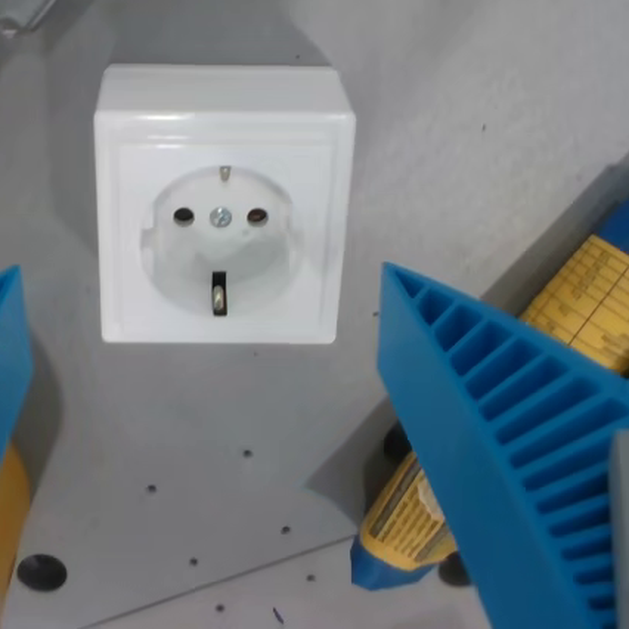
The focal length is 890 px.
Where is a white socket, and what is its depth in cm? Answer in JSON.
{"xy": [226, 163], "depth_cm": 20.8}
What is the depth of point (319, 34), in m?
0.244
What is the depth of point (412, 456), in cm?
28.3
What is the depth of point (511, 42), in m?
0.245
